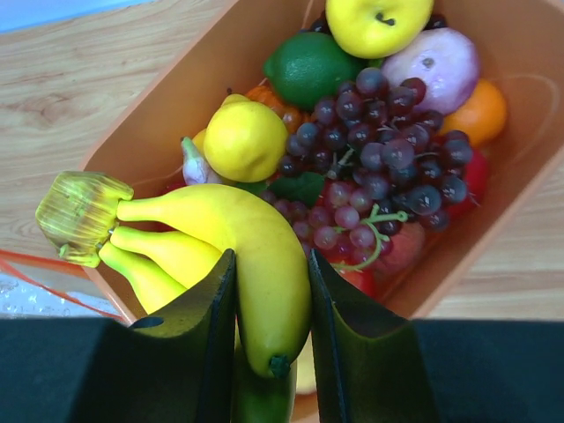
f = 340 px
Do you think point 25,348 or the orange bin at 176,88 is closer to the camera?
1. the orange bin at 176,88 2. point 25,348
2
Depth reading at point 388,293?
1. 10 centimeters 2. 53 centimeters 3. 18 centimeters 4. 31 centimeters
4
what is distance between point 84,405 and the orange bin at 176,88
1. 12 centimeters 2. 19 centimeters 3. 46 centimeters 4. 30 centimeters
4
